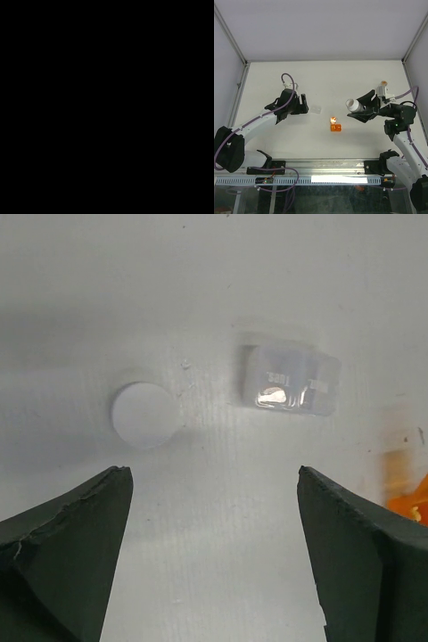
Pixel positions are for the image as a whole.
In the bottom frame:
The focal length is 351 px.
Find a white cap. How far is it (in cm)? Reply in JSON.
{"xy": [143, 415], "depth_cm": 21.5}
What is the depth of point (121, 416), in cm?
21.1
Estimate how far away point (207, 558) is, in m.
0.239
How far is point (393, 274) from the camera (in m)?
0.254
